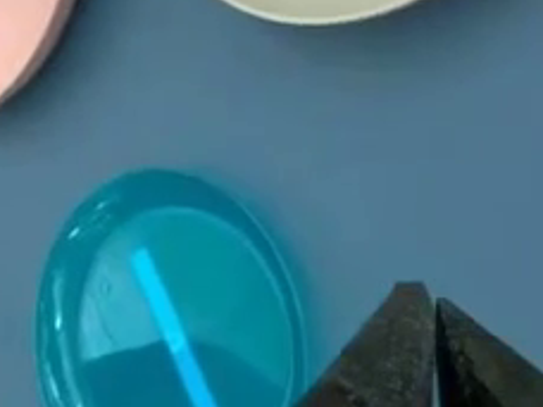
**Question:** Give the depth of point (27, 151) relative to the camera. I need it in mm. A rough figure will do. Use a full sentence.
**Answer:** Judging by eye, point (27, 151) is 409 mm from the camera.

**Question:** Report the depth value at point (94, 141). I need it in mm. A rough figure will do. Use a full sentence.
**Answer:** Measured from the camera, point (94, 141) is 383 mm away.

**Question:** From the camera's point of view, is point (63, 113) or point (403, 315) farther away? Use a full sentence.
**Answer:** Between point (403, 315) and point (63, 113), the one lying at greater depth is point (63, 113).

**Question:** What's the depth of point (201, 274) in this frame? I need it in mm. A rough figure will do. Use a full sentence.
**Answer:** In camera coordinates, point (201, 274) has a depth of 345 mm.

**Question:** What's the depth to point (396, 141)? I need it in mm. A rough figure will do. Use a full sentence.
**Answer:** The camera sees point (396, 141) at a depth of 294 mm.

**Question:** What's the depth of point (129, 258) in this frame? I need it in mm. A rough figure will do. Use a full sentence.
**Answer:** The estimated depth of point (129, 258) from the camera is 370 mm.

